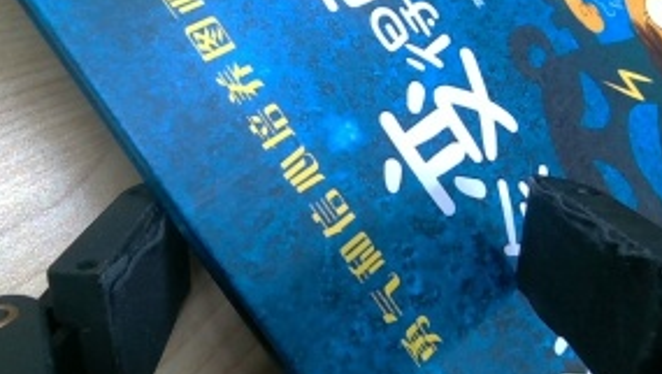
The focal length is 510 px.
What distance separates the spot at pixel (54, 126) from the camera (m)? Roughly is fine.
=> Around 0.10 meters.
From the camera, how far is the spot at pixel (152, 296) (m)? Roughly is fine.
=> Around 0.07 meters.
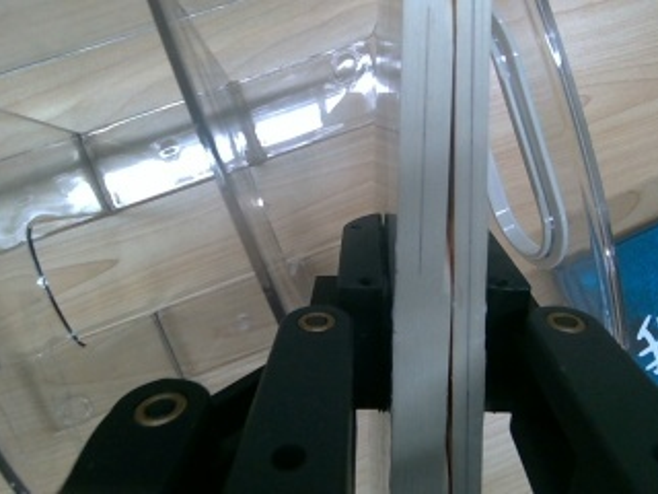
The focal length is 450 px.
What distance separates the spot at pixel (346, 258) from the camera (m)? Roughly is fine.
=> Around 0.09 meters.
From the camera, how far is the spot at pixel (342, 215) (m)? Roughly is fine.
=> Around 0.24 meters.
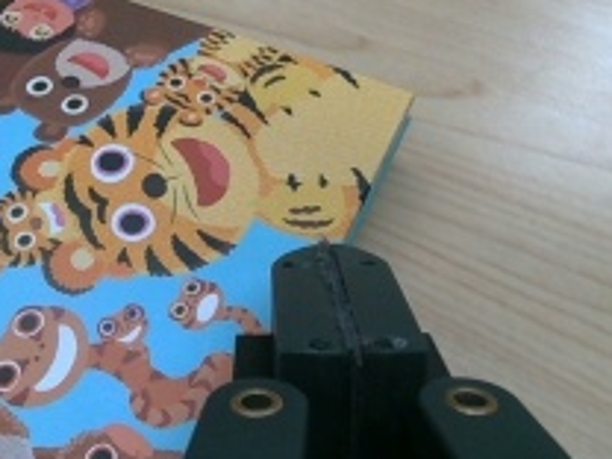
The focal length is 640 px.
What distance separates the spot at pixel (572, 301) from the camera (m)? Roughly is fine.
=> Around 0.14 meters.
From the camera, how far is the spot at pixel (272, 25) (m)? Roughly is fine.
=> Around 0.18 meters.
